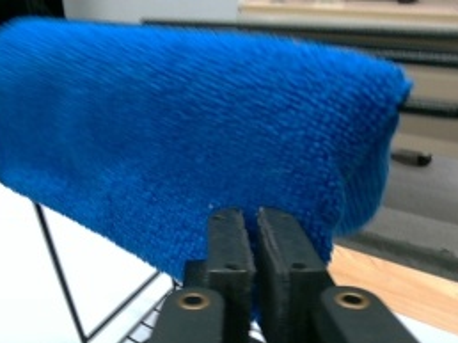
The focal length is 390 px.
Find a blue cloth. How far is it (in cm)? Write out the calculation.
Position in the image: (158, 125)
Opposite edges: (178, 276), (197, 30)
Size in the image = √((197 − 178)² + (276 − 30)²) = 247 px
True size ≈ 8.2 cm
Distance from the camera = focal length × true size / size in the image = 390 × 8.2 / 247 = 12.9 cm
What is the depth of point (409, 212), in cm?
153.8
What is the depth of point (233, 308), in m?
0.073
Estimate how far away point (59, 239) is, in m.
0.488
